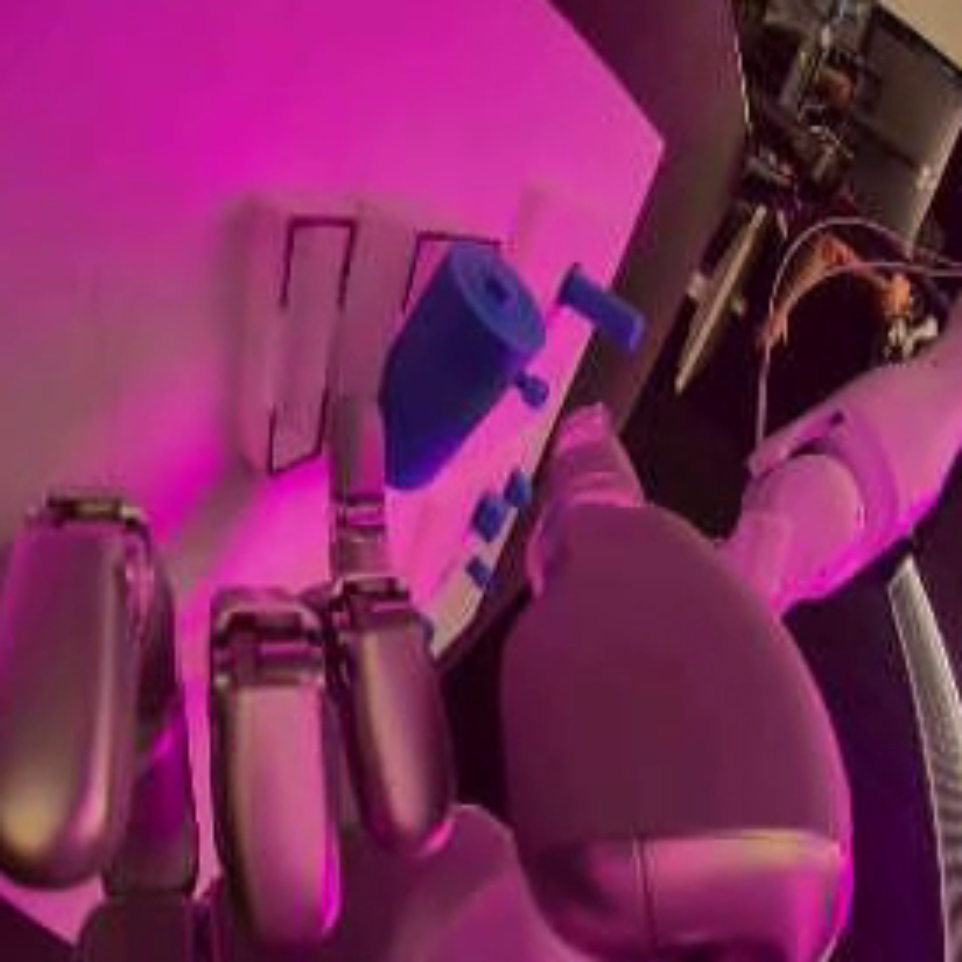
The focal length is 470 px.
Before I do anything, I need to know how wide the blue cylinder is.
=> 3.1 cm.
